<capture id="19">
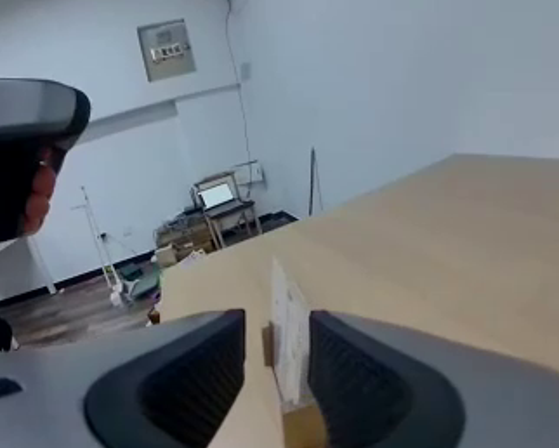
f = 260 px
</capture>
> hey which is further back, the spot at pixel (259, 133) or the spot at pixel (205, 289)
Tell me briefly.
The spot at pixel (259, 133) is deeper.
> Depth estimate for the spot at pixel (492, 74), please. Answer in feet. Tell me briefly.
I'd say 1.9 feet.
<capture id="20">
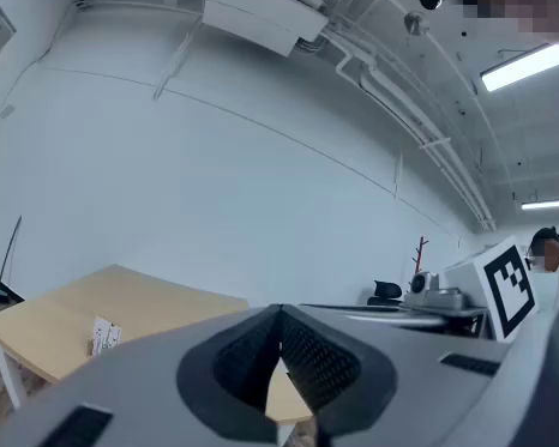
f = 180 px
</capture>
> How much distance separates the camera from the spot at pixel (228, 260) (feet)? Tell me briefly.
That's 4.1 feet.
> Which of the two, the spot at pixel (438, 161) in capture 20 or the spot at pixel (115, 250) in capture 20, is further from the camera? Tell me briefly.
It would be the spot at pixel (438, 161) in capture 20.
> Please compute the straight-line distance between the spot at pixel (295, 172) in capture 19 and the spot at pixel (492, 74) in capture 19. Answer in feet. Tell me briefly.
roughly 5.1 feet
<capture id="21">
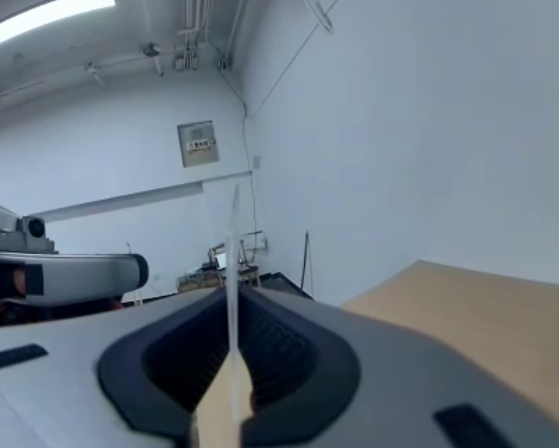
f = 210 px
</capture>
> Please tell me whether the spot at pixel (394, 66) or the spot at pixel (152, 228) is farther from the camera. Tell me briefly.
The spot at pixel (152, 228) sits farther back.
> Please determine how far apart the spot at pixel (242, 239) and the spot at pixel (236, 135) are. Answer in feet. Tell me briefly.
~4.4 feet
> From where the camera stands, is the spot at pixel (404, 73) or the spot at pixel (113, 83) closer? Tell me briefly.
The nearer one is the spot at pixel (404, 73).
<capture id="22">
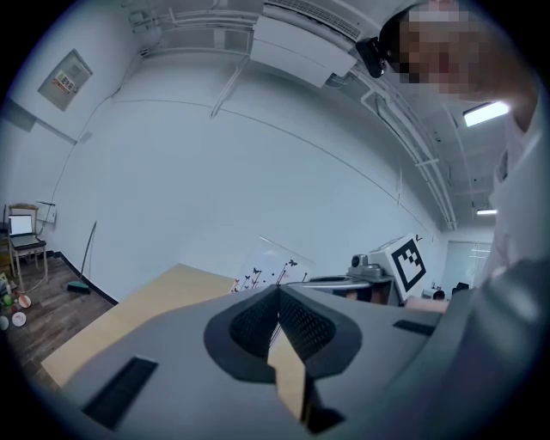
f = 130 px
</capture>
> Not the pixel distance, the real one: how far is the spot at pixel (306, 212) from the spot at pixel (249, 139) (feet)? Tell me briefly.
My estimate is 2.6 feet.
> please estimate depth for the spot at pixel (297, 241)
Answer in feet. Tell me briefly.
Looks like 3.5 feet.
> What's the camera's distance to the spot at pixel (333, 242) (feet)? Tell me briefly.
It's 3.8 feet away.
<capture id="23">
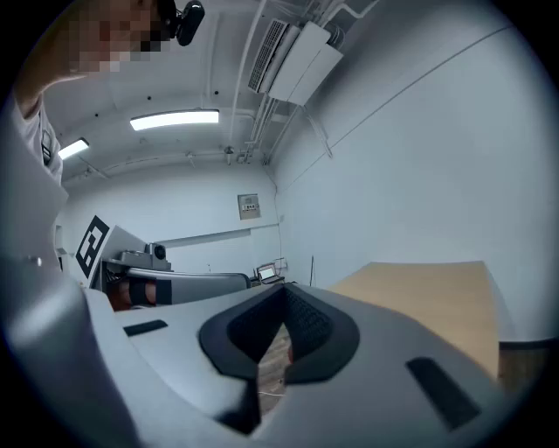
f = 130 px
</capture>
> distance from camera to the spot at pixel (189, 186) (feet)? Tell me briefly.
Looks like 7.9 feet.
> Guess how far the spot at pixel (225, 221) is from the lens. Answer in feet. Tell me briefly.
Roughly 8.4 feet.
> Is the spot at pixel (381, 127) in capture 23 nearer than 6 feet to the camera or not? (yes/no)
Yes
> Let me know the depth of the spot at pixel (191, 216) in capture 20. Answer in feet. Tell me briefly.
Close to 3.8 feet.
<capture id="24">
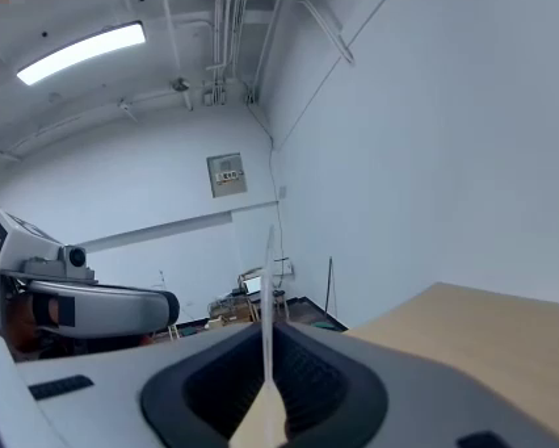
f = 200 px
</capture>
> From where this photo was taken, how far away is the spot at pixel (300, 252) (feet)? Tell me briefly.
The spot at pixel (300, 252) sits about 8.0 feet away.
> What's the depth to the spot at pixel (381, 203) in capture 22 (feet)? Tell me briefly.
Close to 4.5 feet.
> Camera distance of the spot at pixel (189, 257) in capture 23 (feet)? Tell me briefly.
It's roughly 7.5 feet from the lens.
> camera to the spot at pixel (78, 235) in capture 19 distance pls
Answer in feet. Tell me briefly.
Approximately 7.2 feet.
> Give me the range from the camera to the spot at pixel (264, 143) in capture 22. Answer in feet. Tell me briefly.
Close to 3.3 feet.
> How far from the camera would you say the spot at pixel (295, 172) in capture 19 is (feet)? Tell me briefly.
6.8 feet from the camera.
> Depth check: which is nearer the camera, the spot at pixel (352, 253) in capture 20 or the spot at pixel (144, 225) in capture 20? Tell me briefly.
The spot at pixel (144, 225) in capture 20 is closest.
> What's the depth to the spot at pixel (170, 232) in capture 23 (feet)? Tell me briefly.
I'd say 7.1 feet.
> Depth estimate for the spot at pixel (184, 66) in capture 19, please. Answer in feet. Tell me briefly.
6.7 feet.
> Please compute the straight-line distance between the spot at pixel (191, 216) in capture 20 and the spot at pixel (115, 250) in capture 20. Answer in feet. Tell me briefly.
Roughly 1.9 feet.
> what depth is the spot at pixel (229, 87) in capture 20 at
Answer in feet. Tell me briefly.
The depth is 4.1 feet.
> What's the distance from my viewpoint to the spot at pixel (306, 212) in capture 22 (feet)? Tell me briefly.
The spot at pixel (306, 212) in capture 22 sits about 3.6 feet away.
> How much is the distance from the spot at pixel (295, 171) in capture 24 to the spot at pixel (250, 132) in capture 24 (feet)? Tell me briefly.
Around 3.4 feet, point to point.
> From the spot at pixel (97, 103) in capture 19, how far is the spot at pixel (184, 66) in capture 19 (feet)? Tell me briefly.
~2.8 feet
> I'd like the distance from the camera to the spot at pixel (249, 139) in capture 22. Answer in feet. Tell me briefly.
Maybe 3.2 feet.
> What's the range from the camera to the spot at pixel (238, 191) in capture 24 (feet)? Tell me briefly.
Roughly 8.3 feet.
